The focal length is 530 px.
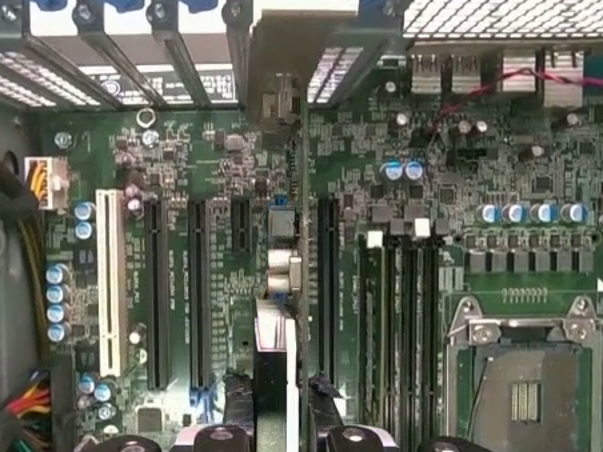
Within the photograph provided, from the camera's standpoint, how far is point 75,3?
135 mm

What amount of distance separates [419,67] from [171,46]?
0.125 metres

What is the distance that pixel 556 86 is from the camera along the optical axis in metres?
0.231

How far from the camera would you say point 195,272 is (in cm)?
24.4

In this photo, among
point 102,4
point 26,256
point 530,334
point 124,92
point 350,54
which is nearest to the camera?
point 102,4

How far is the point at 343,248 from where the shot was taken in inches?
10.00

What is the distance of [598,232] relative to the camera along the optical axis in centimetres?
26.5

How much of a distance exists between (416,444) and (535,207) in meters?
0.127

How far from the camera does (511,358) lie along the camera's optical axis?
0.855 feet

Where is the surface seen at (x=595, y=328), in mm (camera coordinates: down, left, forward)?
(50, -141, 264)

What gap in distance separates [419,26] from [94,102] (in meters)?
0.139

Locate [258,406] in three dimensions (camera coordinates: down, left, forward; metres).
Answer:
(0.045, 0.011, 0.129)

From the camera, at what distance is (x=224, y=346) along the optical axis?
25.1 cm

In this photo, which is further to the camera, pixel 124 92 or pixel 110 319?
pixel 110 319

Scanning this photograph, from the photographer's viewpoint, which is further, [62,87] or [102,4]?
[62,87]

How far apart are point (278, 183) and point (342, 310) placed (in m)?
0.068

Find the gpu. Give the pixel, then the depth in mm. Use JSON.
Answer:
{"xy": [278, 351], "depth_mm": 131}

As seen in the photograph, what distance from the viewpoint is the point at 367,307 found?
0.835 ft

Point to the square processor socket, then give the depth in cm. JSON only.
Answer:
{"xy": [522, 384], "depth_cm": 26.3}
